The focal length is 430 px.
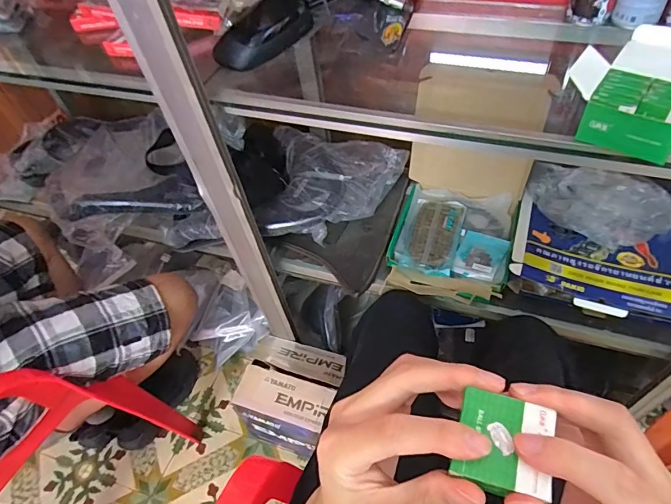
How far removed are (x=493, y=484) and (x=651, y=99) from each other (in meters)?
0.440

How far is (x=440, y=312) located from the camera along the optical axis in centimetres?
107.3

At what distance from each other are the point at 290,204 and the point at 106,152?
507 mm

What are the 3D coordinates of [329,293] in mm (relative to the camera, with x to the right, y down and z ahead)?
(-12, 102, 1054)

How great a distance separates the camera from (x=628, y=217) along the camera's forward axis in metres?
0.733

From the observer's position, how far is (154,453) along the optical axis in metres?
1.101

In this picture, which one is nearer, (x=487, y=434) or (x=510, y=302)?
(x=487, y=434)

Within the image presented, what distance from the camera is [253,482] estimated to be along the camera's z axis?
19.01 inches

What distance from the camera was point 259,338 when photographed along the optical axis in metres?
1.097

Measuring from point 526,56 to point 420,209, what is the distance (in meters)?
0.333

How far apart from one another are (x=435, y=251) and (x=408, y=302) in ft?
0.459

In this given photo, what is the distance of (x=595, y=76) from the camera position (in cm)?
45.5

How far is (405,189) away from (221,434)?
2.522ft

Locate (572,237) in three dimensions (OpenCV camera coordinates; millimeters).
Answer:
(442, -27, 773)

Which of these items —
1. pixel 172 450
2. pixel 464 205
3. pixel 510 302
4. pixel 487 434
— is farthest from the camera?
pixel 172 450

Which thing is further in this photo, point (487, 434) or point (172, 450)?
point (172, 450)

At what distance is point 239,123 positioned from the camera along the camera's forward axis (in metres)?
1.055

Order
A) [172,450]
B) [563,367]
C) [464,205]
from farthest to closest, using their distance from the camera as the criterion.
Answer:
[172,450] → [464,205] → [563,367]

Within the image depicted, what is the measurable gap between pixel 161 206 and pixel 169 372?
0.510m

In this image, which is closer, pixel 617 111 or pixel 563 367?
pixel 617 111

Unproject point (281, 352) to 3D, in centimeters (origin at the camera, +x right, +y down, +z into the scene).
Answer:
(-12.5, 24.1, 102.6)

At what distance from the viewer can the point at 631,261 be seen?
728mm

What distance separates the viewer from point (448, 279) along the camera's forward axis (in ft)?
2.532
